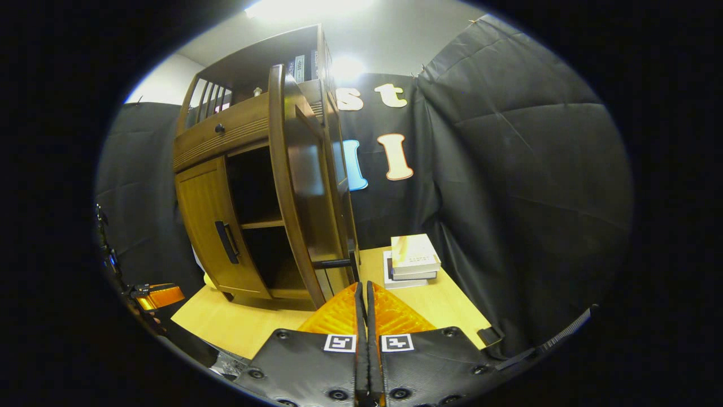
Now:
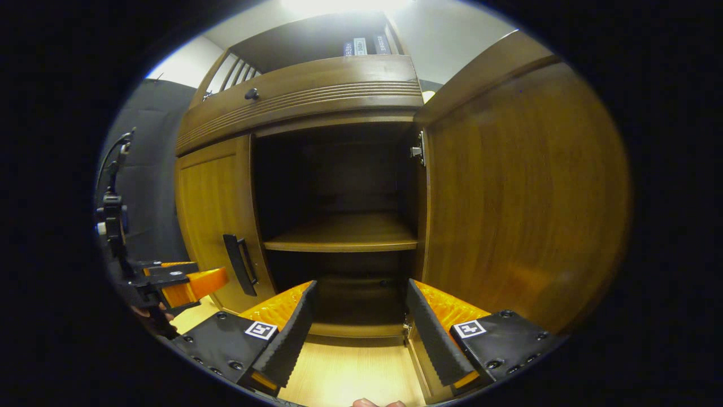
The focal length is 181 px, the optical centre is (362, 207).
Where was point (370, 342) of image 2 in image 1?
hidden
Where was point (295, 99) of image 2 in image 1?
[246, 130]
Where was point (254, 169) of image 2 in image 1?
[229, 178]
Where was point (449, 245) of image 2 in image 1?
[328, 213]
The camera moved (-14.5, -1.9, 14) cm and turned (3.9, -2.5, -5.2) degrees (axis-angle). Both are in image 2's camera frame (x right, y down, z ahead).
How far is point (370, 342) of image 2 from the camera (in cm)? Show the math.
In image 1: hidden, so can't triangulate
Depth ~ 38.1 cm
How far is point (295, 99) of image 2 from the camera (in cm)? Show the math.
In image 1: (246, 130)
Lens distortion: too large to triangulate
Depth ~ 23.0 cm
